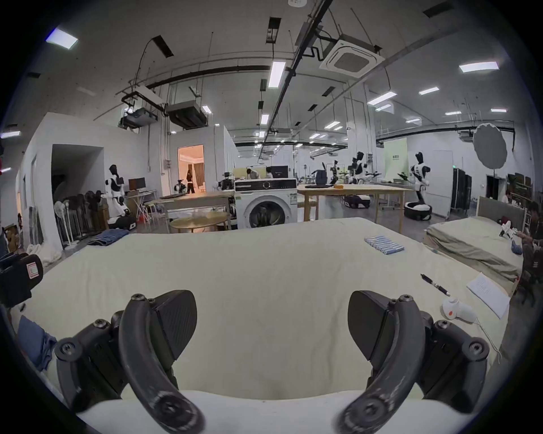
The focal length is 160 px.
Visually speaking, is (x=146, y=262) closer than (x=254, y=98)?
Yes

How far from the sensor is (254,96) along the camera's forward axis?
6708mm

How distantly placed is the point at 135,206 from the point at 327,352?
17.029 ft

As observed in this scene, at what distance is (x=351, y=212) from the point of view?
13.204 ft

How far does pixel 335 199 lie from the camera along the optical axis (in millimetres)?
6045

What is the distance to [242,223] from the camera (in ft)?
5.05

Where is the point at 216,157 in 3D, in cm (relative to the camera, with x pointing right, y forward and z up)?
(-218.7, 589.9, 237.3)

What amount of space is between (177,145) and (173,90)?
7.846 feet

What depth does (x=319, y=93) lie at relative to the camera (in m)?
6.41

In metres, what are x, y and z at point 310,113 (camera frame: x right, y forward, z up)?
(2.355, 8.185, 6.236)

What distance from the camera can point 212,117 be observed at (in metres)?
7.49

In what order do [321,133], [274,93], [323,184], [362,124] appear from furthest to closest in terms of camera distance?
[321,133], [274,93], [362,124], [323,184]

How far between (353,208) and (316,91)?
250.61 inches

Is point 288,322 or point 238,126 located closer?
point 288,322

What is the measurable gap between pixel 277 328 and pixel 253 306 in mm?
96

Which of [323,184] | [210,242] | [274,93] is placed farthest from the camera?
[274,93]

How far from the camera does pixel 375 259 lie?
539 millimetres

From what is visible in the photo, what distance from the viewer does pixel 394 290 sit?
35.2 cm

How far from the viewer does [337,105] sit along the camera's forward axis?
6126 mm

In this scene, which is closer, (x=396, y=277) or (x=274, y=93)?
(x=396, y=277)

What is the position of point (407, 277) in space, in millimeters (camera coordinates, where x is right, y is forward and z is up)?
(460, 393, -204)

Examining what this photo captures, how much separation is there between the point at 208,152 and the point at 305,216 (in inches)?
221.54

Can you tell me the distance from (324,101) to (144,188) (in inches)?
383.05
